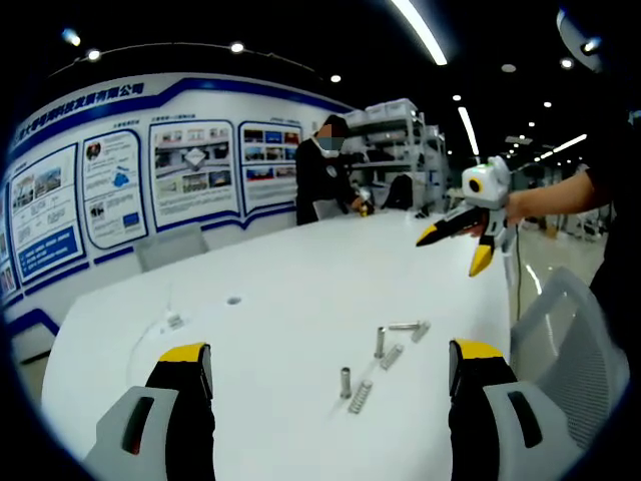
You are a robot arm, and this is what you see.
Give me the range from the camera to the point at (293, 195).
Options: 278 centimetres | 106 centimetres | 172 centimetres | 450 centimetres
278 centimetres
What's the distance from my viewpoint to the point at (297, 281)?
Options: 108 centimetres | 61 centimetres
61 centimetres
Tell me how far into the scene the point at (255, 186) sits, measured from the camera.
Options: 234 centimetres | 479 centimetres
234 centimetres
depth from camera for the point at (272, 121)
Options: 108 centimetres | 230 centimetres
230 centimetres
Please identify which of the point at (256, 107) and the point at (233, 412) is nearest the camera.
Options: the point at (233, 412) | the point at (256, 107)
the point at (233, 412)
